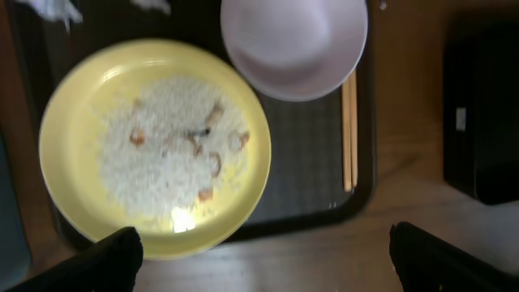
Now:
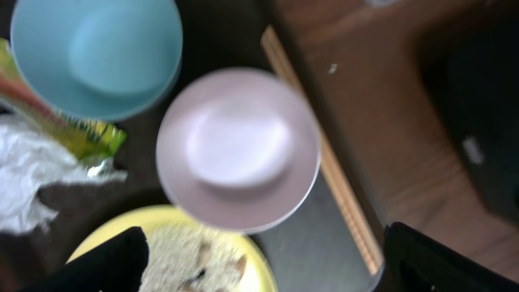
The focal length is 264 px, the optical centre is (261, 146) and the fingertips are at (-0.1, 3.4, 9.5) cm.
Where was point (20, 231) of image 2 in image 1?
[42, 12]
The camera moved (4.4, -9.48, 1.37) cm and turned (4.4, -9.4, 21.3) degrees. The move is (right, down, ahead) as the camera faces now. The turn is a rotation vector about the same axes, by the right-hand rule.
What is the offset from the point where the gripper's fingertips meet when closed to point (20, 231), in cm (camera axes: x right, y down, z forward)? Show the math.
Match in image 1: (42, 12)
Lens distortion: small
Corrected for the turn = (42, 12) rotated by (-4.4, 9.4, -21.3) degrees = (86, 118)
Shift in y = 118 - 231 = -113 px
Pixels from centre = 118 - 146 = -28 px
Depth = (focal length * move down - pixels from centre * move ahead) / shift = (264 * (-9.48) - (-28) * 1.37) / (-113) = (-2502.72 - (-38.36)) / (-113) = -2464.36 / (-113) = 21.8 cm
Right of the camera ~ -20.1 cm
Down from the camera ~ 7.1 cm
Offset = (right, down, depth) - fingertips = (-20.1, 7.1, 21.8) - (-0.1, 3.4, 9.5) = (-20.0, 3.7, 12.3) cm
If I closed now, would that point be between the fingertips? no
